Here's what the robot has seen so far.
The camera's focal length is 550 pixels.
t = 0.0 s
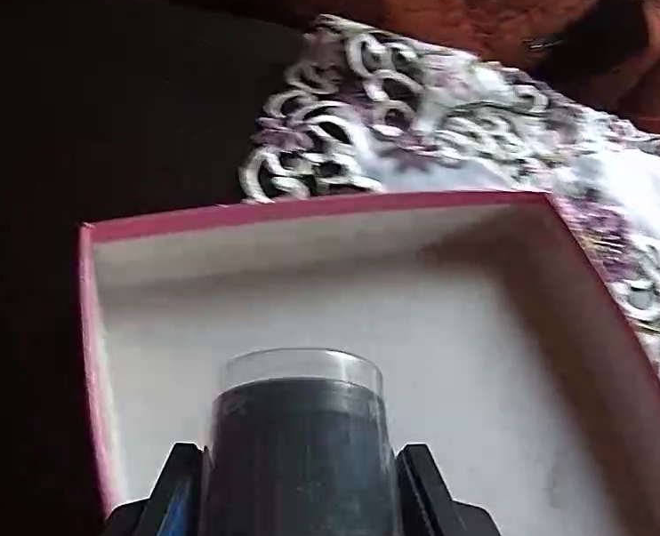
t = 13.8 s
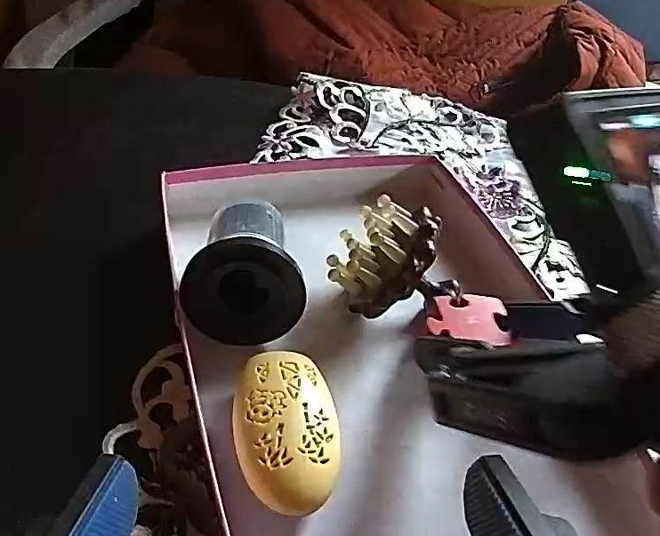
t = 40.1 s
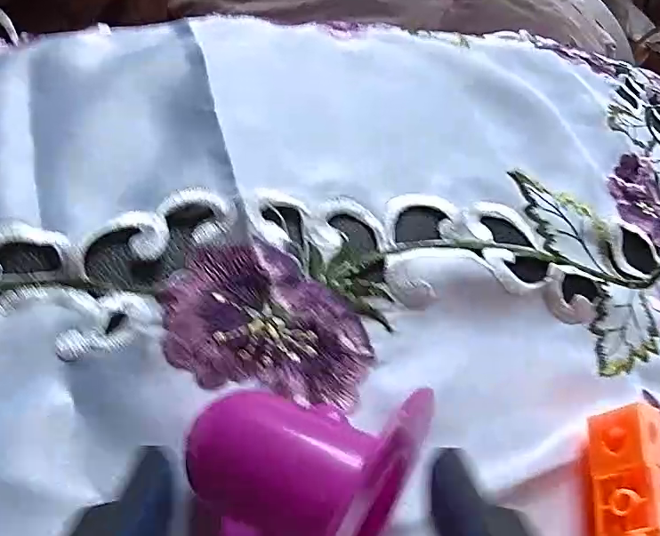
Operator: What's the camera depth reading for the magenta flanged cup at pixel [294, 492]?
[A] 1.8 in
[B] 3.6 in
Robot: [B] 3.6 in
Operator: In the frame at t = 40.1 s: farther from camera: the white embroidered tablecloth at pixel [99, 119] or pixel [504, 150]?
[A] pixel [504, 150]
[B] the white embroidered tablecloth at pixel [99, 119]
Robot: [A] pixel [504, 150]
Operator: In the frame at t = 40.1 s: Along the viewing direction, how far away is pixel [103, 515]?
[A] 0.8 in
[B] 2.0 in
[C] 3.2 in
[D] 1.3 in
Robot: [C] 3.2 in
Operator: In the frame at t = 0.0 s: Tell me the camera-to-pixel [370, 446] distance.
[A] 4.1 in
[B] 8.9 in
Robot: [A] 4.1 in
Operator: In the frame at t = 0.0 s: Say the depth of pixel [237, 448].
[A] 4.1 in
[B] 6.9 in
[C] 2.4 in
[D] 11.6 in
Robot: [A] 4.1 in
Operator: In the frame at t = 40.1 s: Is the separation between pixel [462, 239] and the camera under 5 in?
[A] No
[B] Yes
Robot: [A] No
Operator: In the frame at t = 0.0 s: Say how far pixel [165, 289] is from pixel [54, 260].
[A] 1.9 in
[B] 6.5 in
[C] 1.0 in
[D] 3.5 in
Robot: [A] 1.9 in
